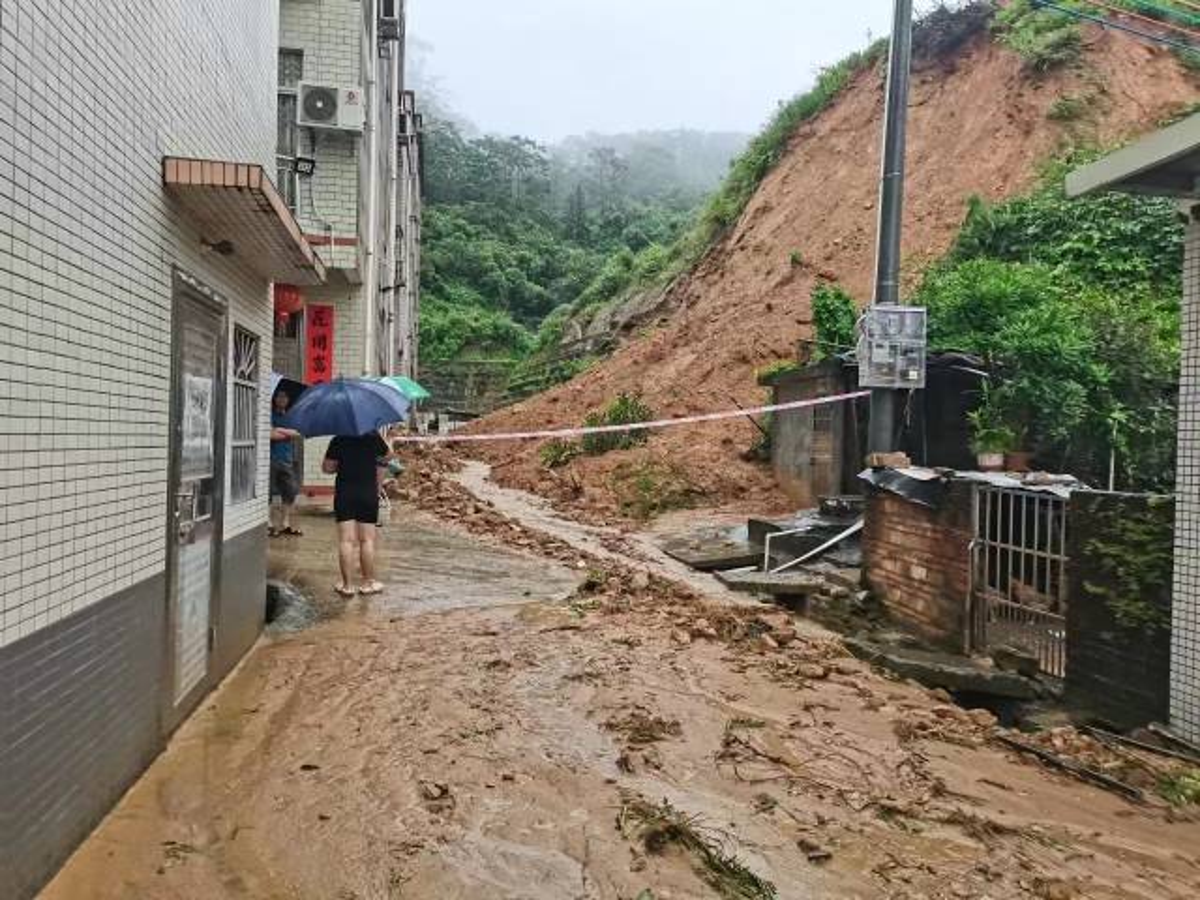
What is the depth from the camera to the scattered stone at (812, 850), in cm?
345.8
